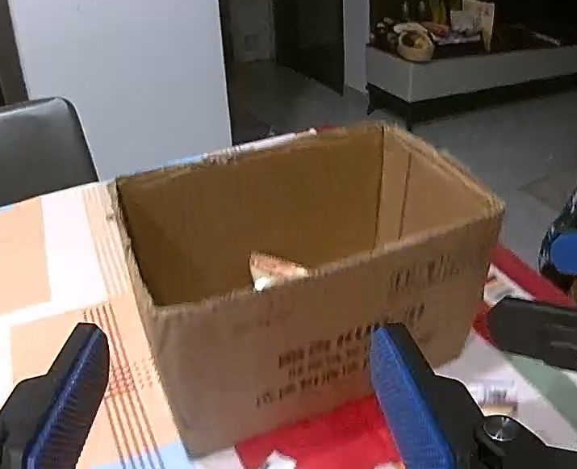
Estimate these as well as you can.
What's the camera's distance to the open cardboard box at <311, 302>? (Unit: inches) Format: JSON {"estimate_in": 10}
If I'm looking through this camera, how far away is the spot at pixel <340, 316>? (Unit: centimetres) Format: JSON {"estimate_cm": 28}
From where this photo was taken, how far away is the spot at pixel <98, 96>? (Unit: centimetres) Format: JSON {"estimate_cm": 131}
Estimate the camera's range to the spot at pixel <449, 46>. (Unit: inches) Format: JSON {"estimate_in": 91}
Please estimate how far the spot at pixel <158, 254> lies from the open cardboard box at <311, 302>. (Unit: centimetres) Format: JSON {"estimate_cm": 17}
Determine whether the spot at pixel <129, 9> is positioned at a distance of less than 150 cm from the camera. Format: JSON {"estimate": true}
